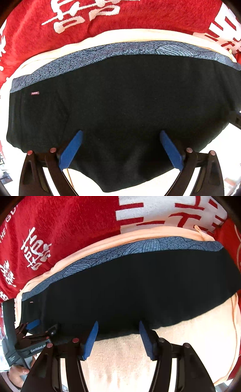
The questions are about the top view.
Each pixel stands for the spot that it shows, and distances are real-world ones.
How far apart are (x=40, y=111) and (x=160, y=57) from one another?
0.914 feet

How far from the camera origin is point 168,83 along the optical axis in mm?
146

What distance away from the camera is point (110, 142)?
0.12 meters

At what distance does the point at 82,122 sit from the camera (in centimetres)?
14.3

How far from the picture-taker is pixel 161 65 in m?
0.15

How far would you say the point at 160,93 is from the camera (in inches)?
5.55

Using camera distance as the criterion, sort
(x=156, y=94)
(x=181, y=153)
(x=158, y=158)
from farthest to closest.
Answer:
(x=156, y=94) > (x=158, y=158) > (x=181, y=153)

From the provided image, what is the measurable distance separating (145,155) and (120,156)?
33 mm

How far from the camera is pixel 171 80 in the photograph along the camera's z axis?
0.15 meters

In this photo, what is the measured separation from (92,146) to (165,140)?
0.319 feet

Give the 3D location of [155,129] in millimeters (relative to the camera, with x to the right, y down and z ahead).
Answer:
(47, 42, 116)

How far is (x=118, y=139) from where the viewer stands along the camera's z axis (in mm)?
120

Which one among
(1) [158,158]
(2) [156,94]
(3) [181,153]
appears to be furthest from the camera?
(2) [156,94]

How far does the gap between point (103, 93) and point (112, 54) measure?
0.08 metres

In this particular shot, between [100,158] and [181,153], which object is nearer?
[181,153]

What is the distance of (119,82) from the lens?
0.494 feet

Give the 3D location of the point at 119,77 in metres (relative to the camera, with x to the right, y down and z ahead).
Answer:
(-0.001, -0.033, 0.153)

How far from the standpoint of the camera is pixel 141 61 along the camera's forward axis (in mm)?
159

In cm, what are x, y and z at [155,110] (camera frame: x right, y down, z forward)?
(5.0, 1.7, 12.7)

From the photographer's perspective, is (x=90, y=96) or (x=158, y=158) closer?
(x=158, y=158)

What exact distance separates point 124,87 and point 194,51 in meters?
0.18

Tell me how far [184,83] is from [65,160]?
203 mm
